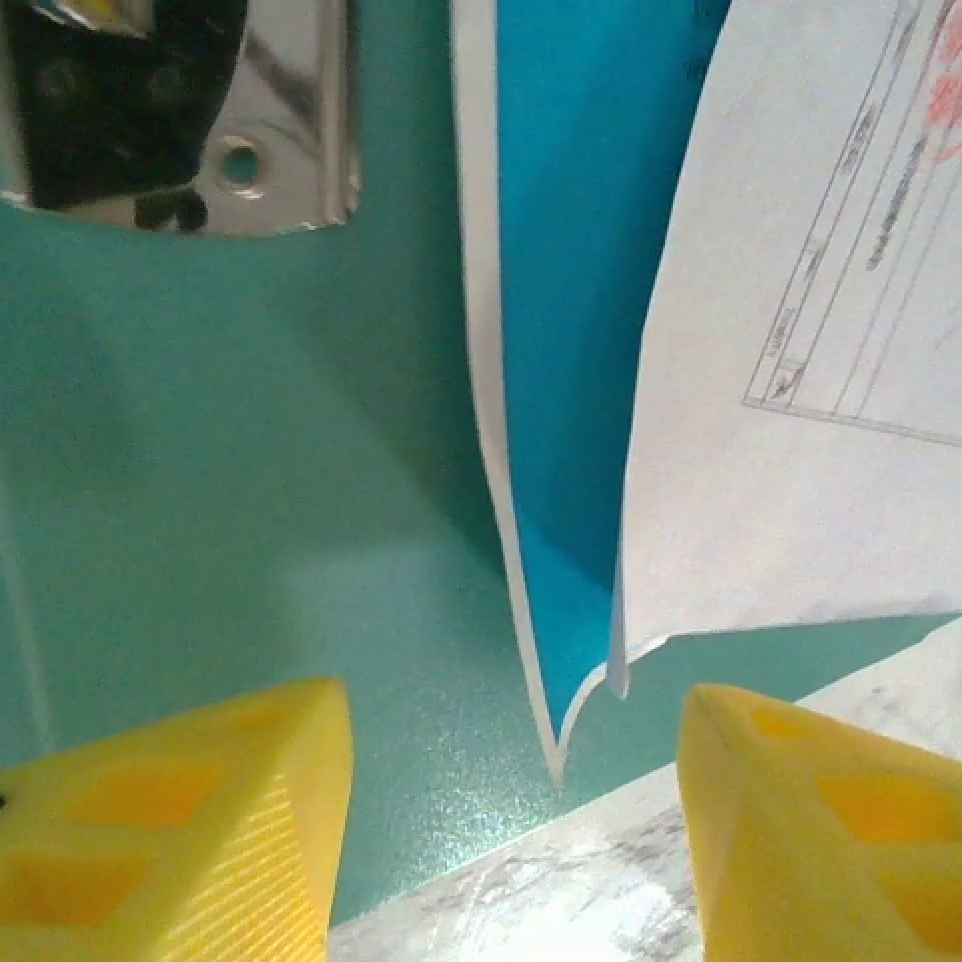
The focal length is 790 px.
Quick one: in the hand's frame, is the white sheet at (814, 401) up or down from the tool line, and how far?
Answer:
17 mm up
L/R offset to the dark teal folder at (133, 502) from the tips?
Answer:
41 mm to the left
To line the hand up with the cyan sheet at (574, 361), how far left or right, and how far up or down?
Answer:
7 mm to the right, then 35 mm up
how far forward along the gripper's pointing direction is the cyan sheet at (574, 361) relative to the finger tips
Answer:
31 mm
